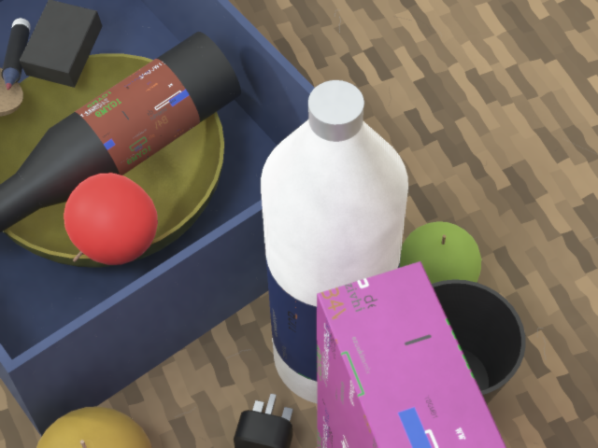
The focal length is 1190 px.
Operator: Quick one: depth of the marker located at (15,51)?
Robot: Roughly 968 mm.
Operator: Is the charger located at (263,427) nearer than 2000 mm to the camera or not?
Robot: Yes.
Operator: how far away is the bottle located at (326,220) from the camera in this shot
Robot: Around 678 mm.
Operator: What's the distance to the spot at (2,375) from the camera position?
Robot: 856 mm or so.
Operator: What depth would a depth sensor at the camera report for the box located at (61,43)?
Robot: 954 mm or so.
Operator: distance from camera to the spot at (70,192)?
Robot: The camera is 882 mm from the spot at (70,192).
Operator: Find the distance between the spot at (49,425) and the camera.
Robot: Depth: 859 mm.
